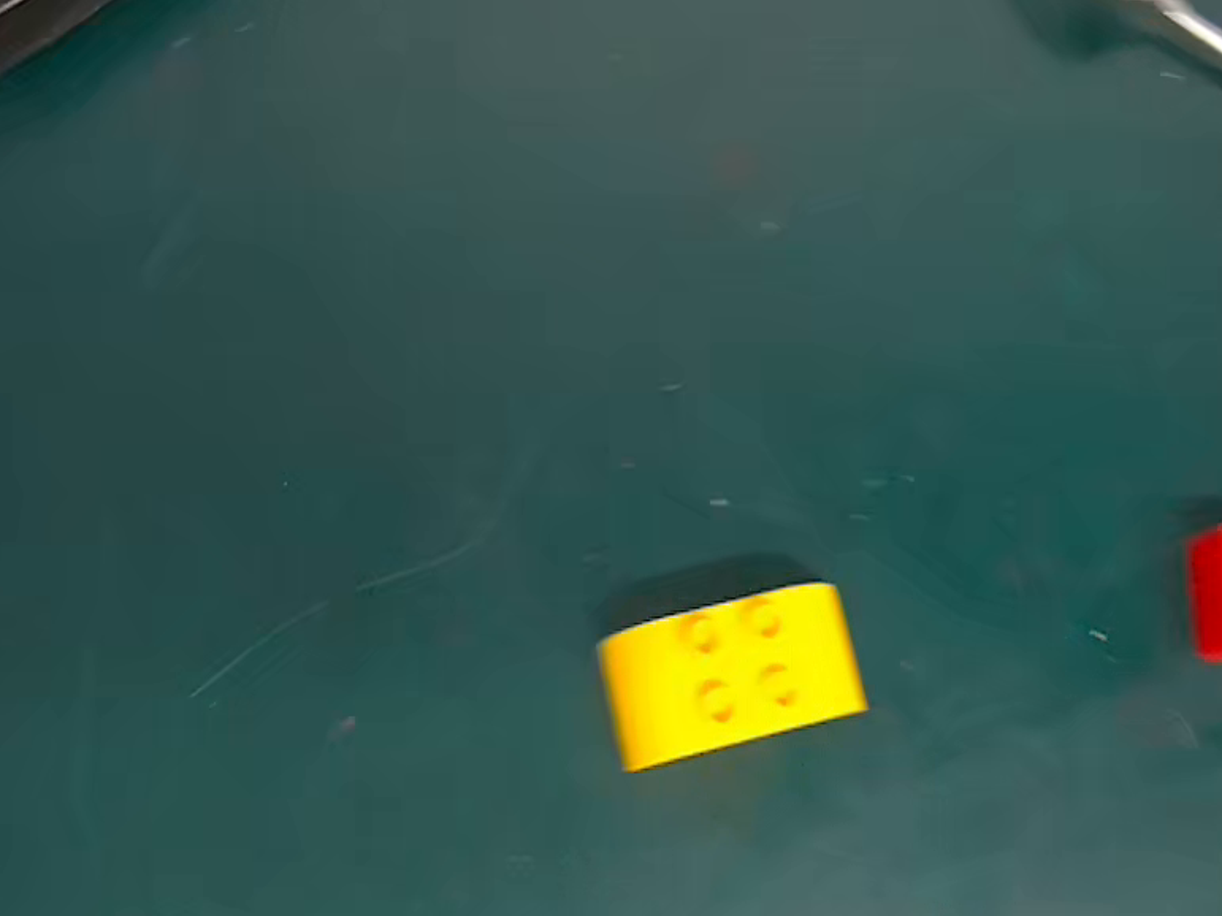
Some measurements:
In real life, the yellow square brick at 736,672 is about six centimetres long.
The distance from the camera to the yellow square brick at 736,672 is twenty-six centimetres.
